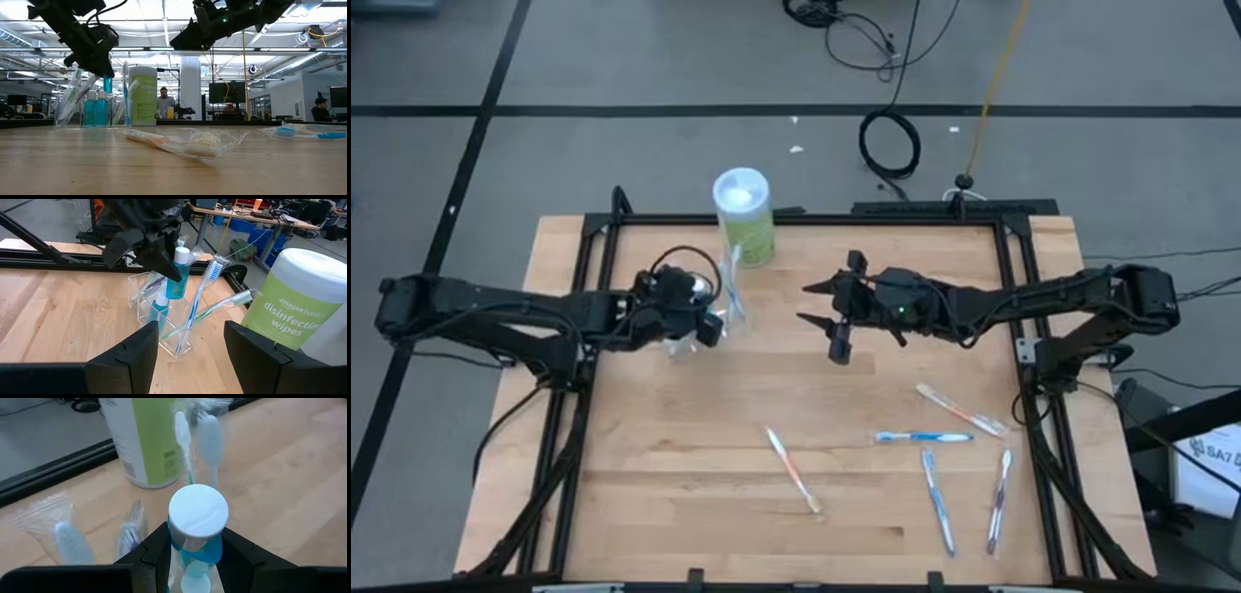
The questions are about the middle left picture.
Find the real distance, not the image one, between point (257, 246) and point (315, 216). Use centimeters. About 230.0 cm.
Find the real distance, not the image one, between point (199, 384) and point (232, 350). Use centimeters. About 23.9 cm.
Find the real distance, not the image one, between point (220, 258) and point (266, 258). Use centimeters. About 306.9 cm.
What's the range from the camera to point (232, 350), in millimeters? About 93 mm.
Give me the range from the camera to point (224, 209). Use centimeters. About 211.5 cm.
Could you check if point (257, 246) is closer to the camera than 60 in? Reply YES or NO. NO.
